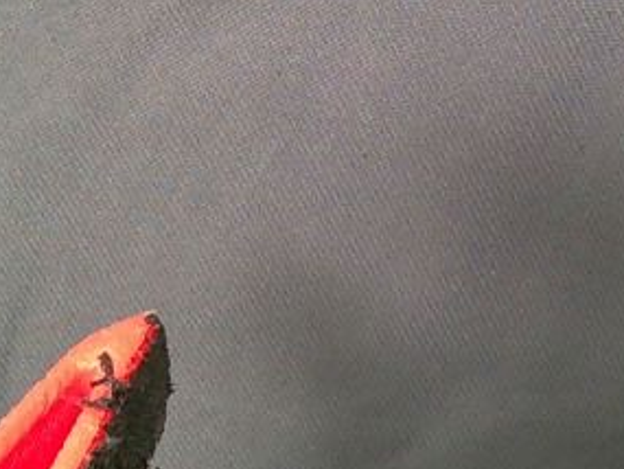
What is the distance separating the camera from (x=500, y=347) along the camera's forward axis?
0.521 feet

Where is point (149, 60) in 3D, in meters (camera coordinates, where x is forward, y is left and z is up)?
(0.151, 0.029, 0.031)

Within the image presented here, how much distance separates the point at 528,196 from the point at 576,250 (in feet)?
0.045

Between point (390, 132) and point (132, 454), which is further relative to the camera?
point (390, 132)

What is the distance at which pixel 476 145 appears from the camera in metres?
0.150

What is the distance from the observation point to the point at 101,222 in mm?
160

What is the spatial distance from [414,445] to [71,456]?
3.93 inches

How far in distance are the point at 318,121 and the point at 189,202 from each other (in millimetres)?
28

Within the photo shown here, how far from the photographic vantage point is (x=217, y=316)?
0.533 ft

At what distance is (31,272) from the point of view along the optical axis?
16.3 centimetres

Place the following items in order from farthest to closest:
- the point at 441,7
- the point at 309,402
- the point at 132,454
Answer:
the point at 309,402 > the point at 441,7 > the point at 132,454

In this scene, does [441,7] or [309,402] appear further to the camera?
[309,402]

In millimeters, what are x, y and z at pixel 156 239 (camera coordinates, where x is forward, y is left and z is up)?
(160, 28, -1)

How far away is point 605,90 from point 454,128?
28mm

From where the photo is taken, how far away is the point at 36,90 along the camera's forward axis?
0.154m

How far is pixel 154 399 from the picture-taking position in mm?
93

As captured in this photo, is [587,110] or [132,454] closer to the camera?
[132,454]

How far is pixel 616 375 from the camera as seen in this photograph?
0.158 metres

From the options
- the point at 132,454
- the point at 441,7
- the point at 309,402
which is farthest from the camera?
the point at 309,402

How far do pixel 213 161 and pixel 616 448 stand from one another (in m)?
0.094

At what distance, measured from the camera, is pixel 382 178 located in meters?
0.153

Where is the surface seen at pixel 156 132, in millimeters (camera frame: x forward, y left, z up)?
(155, 28, 19)

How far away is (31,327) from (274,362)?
46 mm
